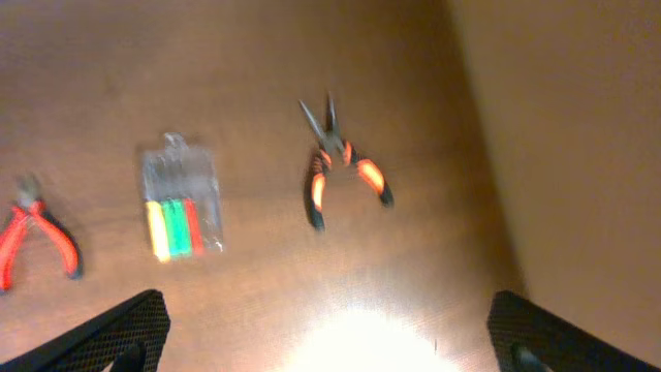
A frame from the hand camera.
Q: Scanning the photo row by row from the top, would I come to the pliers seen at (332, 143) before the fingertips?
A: Yes.
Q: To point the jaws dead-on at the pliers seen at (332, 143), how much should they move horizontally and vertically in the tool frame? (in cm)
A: Right by 0.3cm and down by 5.5cm.
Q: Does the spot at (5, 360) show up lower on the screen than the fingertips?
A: Yes.
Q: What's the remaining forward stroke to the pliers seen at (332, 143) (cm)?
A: Approximately 32.9cm.
